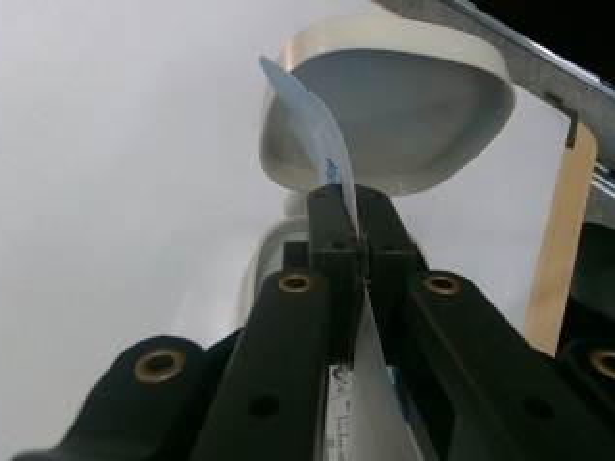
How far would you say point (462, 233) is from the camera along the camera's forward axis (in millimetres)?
303

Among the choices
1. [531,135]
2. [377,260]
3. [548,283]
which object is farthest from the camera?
[531,135]

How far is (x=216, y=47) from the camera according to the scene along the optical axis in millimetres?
312

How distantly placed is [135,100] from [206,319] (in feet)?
0.507

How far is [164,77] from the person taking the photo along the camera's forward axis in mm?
292

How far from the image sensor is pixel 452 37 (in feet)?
0.343

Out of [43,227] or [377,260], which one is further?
[43,227]

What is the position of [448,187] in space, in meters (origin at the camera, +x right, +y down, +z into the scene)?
(0.108, -0.033, 0.314)

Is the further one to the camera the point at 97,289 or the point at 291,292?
the point at 97,289

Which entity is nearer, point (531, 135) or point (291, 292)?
point (291, 292)

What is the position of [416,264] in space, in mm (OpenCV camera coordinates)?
(23, 7, 89)

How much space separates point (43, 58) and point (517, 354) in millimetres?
325

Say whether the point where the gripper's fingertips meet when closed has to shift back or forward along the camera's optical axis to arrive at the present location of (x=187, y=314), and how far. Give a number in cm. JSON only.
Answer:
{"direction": "forward", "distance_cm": 12.9}

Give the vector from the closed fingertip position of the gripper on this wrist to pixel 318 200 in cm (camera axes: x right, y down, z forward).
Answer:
(-1.0, -1.0, 0.5)

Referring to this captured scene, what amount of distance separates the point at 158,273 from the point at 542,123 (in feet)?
1.112

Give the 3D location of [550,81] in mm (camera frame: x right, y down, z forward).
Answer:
(812, -498, 1364)

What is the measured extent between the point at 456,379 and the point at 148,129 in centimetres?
26.5

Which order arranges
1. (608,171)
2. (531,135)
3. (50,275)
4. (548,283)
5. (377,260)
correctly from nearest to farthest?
1. (377,260)
2. (50,275)
3. (548,283)
4. (531,135)
5. (608,171)

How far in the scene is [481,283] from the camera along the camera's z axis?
29.2 centimetres

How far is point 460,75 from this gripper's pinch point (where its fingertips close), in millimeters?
55

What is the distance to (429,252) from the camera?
11.46 inches

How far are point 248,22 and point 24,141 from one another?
182 millimetres

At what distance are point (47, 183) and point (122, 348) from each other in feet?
0.355

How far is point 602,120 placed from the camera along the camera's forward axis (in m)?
1.372

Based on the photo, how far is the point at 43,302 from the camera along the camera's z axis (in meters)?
0.226

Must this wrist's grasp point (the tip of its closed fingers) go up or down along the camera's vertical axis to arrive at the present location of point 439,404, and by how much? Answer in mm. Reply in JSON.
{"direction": "down", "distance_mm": 27}

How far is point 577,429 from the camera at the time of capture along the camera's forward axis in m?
0.048
